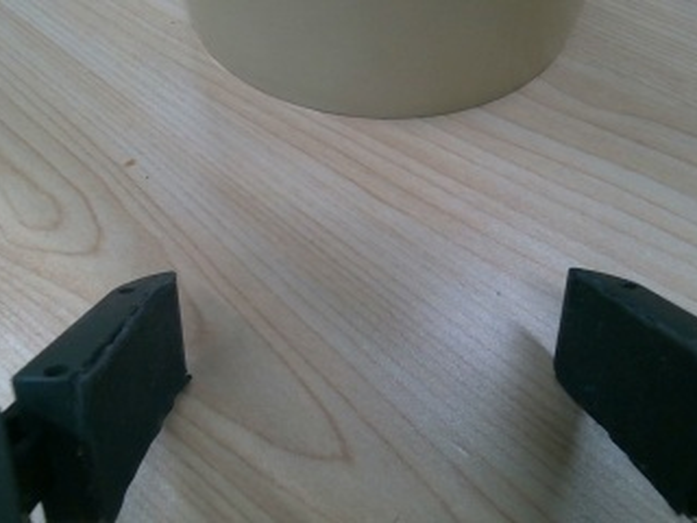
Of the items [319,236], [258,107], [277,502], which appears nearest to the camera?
[277,502]

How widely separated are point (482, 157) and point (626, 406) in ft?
0.254

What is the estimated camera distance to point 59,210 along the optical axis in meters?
0.118

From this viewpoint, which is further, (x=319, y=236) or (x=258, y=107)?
(x=258, y=107)

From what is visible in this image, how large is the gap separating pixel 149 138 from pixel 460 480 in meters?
0.116

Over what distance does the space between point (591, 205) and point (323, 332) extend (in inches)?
3.03

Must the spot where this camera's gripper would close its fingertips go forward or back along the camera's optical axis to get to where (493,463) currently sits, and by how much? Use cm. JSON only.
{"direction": "back", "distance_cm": 1.9}

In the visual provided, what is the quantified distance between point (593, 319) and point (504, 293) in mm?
33

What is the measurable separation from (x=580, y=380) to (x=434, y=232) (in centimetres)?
4.9

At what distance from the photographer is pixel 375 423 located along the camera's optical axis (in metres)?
0.096

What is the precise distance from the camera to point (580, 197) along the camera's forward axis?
0.126m

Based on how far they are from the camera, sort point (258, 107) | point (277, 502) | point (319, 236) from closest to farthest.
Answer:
point (277, 502) < point (319, 236) < point (258, 107)

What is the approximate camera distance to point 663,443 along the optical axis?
2.58 inches

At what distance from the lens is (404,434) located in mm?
95

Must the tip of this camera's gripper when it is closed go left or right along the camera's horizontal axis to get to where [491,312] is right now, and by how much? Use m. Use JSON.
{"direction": "right", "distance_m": 0.028}

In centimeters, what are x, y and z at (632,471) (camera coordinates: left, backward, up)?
(-5.5, -9.3, -4.1)

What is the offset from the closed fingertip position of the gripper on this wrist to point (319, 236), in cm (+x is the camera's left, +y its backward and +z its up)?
(1.2, -0.4, 1.3)

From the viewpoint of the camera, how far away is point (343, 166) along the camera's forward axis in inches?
5.04

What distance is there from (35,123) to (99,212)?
40 mm

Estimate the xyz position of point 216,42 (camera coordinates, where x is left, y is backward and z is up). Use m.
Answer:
(0.040, -0.140, 0.066)

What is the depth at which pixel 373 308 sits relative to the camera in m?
0.108

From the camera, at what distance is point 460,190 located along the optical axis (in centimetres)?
12.5

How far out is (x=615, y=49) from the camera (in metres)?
0.155

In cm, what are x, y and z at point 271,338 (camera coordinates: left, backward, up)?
(1.7, -10.4, -1.7)

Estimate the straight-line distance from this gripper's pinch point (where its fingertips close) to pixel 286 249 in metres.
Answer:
0.022

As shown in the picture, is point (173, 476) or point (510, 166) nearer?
point (173, 476)

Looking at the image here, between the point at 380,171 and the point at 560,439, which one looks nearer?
the point at 560,439
